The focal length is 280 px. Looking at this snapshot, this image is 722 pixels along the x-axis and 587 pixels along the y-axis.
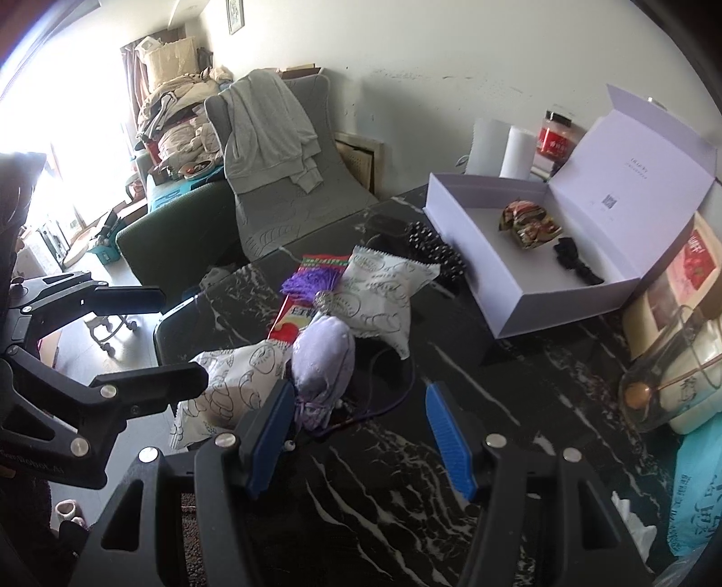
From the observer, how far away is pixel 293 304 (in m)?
0.25

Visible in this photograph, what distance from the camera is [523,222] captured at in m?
0.29

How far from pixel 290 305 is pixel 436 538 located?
0.750 feet

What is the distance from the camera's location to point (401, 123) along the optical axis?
73.7cm

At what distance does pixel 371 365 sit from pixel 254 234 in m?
0.71

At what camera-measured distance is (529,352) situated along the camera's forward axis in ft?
0.73

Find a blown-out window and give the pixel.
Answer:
[54, 149]

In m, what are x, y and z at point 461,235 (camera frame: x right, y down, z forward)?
(0.109, -0.083, 0.274)

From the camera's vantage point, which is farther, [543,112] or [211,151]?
[211,151]

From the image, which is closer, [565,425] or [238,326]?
[565,425]

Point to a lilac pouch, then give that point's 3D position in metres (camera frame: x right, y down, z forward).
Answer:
[323, 356], at (-0.022, 0.027, 0.170)

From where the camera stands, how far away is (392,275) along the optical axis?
21.5 centimetres

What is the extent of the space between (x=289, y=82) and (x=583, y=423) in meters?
1.14

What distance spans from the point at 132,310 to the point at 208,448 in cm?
13.0

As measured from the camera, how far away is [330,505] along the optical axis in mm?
154

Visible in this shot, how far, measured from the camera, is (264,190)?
797 millimetres

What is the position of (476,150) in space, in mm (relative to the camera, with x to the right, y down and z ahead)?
(205, -284, 394)

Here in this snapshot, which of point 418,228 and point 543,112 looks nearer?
point 418,228

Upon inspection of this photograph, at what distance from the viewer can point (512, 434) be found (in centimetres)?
17.7
